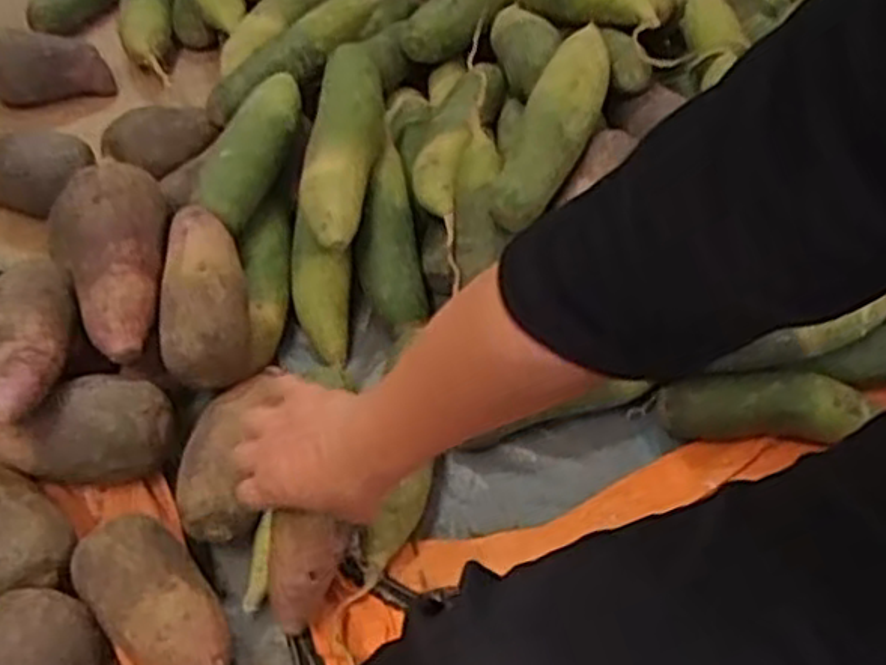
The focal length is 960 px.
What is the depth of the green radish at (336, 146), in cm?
84.7
